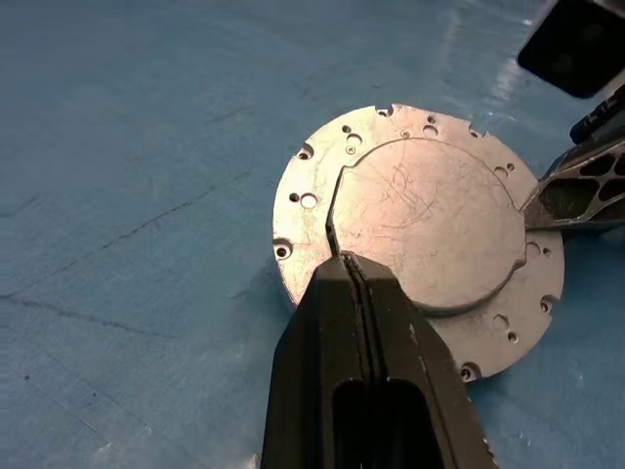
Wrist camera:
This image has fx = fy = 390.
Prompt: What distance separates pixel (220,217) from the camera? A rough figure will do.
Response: 7 inches

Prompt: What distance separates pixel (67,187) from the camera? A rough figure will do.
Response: 7 inches

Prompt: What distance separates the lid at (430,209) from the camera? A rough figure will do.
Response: 5 inches

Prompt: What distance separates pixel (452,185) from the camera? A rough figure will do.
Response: 5 inches

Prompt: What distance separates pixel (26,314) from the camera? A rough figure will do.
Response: 5 inches

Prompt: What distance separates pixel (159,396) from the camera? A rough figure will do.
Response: 5 inches

